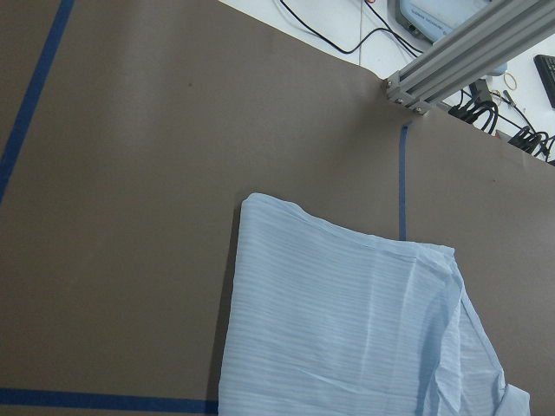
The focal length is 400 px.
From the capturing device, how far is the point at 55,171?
31.5cm

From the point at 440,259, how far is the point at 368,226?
112 mm

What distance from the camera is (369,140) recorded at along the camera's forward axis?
0.494 meters

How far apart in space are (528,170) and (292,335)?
517 mm

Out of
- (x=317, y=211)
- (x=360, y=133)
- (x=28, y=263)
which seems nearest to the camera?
(x=28, y=263)

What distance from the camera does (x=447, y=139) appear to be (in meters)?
0.569

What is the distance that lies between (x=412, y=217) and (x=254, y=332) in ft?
0.823

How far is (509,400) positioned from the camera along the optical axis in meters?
0.484

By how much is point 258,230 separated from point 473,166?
368 mm

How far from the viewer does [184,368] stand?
0.322 metres

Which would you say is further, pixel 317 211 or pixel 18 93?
pixel 317 211

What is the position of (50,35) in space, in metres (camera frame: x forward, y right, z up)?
(0.342, -0.193, 0.149)

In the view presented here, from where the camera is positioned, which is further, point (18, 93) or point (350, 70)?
point (350, 70)

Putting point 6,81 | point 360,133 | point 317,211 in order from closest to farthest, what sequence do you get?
point 6,81 → point 317,211 → point 360,133

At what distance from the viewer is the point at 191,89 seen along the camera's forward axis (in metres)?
0.394

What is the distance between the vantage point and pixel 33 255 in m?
0.293

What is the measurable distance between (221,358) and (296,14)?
539 millimetres

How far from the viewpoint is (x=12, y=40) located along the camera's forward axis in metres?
0.326

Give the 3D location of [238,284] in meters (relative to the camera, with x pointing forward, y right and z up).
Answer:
(0.362, -0.036, -0.067)

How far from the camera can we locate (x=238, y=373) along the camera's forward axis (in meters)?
0.339

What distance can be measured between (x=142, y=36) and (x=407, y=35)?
22.35 inches

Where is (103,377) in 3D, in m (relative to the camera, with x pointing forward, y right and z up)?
(0.294, -0.127, -0.122)

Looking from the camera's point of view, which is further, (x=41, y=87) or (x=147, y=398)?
(x=41, y=87)
